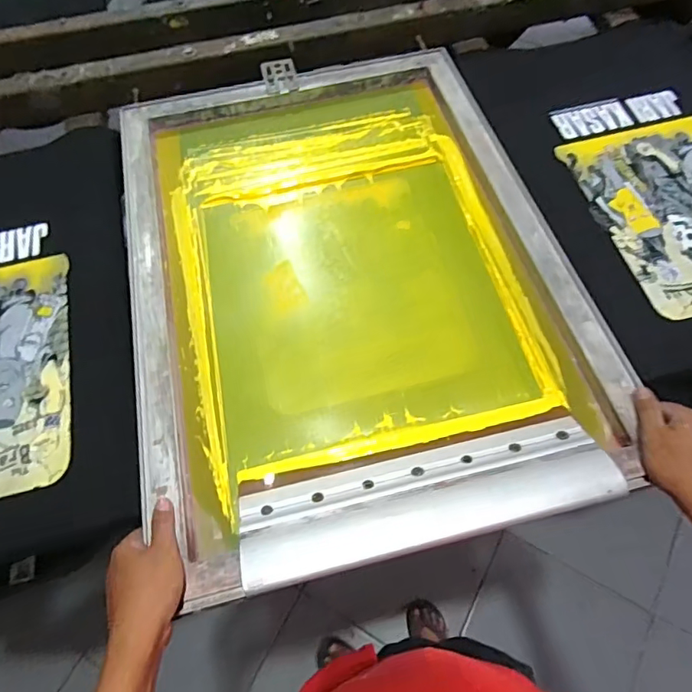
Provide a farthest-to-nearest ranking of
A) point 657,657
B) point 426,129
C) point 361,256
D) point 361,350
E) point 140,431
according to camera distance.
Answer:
1. point 657,657
2. point 426,129
3. point 361,256
4. point 361,350
5. point 140,431

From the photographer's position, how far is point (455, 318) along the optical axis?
0.619 meters

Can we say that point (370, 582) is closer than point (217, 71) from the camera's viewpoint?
No

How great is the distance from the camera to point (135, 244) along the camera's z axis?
0.666m

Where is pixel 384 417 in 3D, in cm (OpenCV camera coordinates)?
(4.2, 7.8, 55.9)

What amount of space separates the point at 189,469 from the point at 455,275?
392 millimetres

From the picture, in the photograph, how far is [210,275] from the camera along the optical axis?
66.2 centimetres

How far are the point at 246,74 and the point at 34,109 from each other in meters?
0.337

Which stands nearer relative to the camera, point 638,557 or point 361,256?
point 361,256

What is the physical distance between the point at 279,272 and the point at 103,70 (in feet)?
1.563

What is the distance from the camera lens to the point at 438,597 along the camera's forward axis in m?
1.278

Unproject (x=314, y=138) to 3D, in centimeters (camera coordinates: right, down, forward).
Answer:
(-4.9, -31.8, 78.1)

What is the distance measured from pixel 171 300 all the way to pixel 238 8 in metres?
0.595

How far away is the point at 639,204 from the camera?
2.332ft

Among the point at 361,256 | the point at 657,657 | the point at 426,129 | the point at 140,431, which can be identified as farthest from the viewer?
the point at 657,657

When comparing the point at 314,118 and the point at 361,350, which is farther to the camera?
the point at 314,118

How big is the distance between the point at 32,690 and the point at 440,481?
150.1cm

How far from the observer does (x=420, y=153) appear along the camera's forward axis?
75.3cm

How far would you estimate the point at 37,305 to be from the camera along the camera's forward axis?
664mm

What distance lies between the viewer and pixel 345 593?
1.289 meters

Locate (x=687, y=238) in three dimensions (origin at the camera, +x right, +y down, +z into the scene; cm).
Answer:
(46.2, -14.5, 69.0)

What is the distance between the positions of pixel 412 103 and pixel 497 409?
52.3 centimetres

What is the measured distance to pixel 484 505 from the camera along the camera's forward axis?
0.464m
